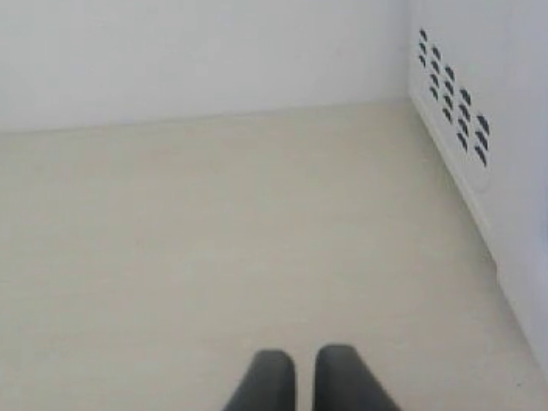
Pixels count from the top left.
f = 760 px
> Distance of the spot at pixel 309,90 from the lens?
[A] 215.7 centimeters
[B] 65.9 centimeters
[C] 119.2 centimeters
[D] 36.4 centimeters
[B] 65.9 centimeters
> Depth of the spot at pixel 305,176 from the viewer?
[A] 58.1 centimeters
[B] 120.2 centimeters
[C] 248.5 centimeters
[A] 58.1 centimeters
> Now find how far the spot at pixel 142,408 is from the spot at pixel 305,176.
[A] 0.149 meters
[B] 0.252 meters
[B] 0.252 meters
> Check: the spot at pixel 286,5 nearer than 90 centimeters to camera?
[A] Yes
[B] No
[A] Yes
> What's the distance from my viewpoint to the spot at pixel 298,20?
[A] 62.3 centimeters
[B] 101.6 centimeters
[A] 62.3 centimeters
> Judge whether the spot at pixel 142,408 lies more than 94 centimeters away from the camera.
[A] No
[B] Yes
[A] No
